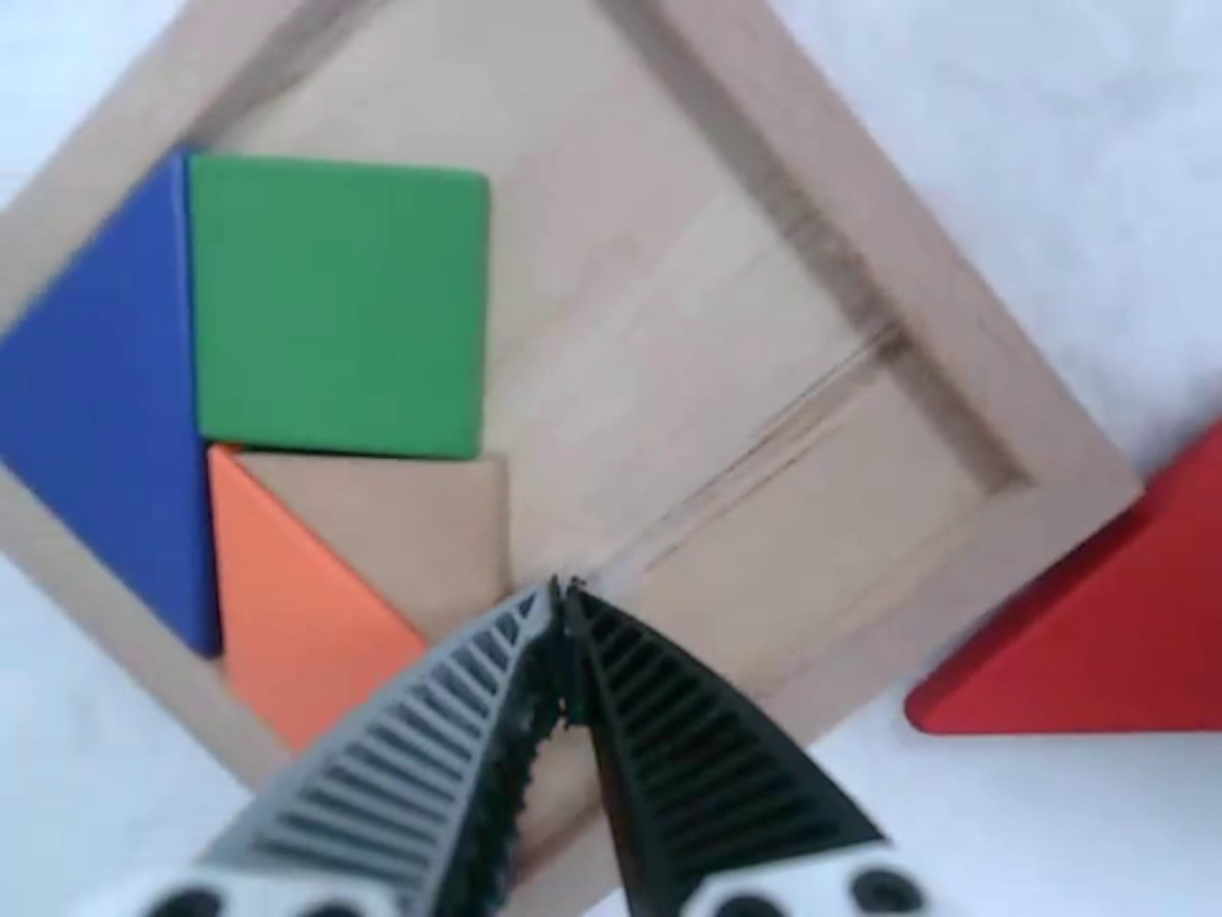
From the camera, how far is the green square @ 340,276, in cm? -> About 10.8 centimetres.
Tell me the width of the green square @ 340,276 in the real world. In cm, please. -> About 3.6 centimetres.
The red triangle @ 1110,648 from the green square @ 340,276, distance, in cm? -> About 11.0 centimetres.
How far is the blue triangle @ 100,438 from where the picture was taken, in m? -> About 0.114 metres.
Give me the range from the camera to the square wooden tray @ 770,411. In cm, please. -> About 11.5 centimetres.
